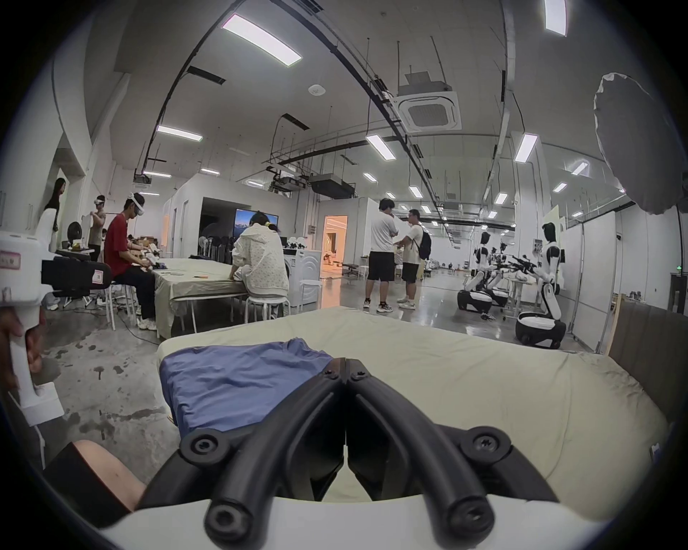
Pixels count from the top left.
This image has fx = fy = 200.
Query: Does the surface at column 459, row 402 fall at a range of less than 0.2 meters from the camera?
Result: no
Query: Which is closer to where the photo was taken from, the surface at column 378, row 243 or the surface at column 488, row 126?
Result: the surface at column 378, row 243
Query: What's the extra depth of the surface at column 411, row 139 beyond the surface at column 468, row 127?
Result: approx. 1.66 meters
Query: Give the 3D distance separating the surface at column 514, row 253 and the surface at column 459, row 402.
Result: approx. 6.37 meters
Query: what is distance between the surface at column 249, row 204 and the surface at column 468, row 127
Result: approx. 7.86 meters
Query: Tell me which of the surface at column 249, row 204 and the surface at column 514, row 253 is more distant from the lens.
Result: the surface at column 249, row 204
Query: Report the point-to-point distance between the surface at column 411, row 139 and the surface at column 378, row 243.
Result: approx. 5.70 meters
